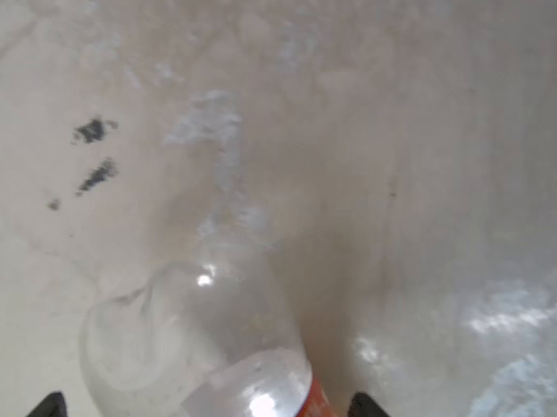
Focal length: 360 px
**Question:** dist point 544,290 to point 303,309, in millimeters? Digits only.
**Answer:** 70

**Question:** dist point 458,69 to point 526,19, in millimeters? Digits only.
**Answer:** 18

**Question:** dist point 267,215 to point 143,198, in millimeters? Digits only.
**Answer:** 52

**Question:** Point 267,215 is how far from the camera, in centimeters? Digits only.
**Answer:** 13.3

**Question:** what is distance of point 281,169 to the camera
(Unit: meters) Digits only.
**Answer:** 0.129

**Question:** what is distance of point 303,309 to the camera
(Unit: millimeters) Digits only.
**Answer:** 136

